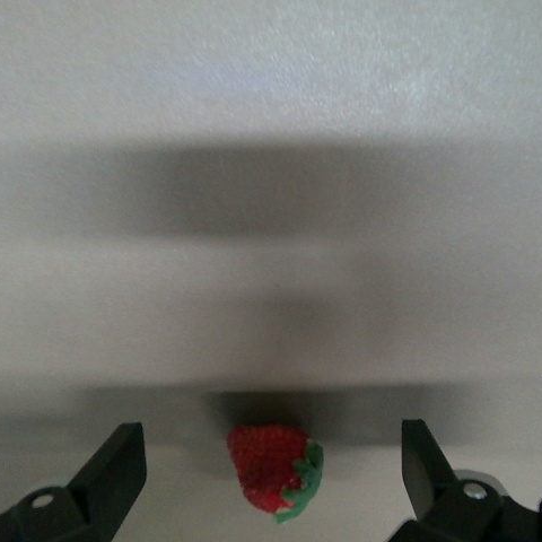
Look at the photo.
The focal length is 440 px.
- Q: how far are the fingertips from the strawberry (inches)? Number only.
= 0.5
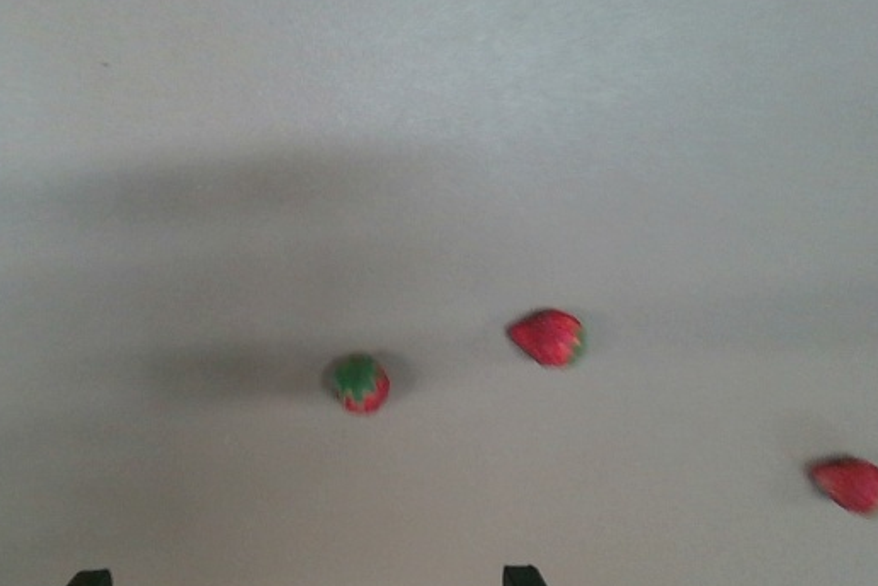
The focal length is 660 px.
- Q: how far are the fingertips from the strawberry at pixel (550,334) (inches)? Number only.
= 9.2
